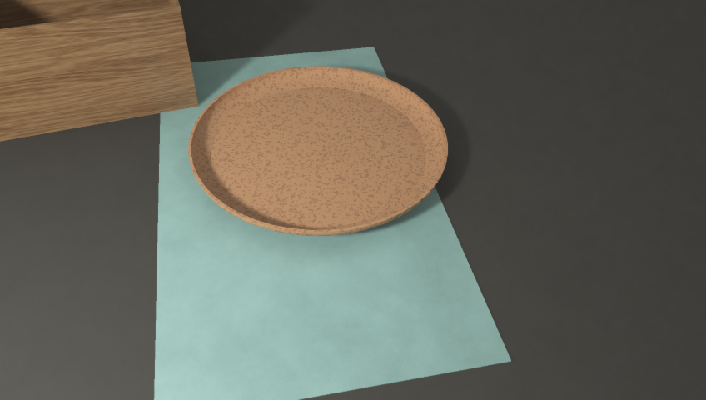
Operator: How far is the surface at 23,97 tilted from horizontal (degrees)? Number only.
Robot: 90
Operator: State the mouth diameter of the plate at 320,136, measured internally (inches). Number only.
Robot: 9.8
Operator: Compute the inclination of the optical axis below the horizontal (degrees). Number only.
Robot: 45
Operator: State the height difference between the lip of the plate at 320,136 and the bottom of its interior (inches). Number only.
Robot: 0.6
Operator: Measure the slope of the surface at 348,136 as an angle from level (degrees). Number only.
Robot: 0
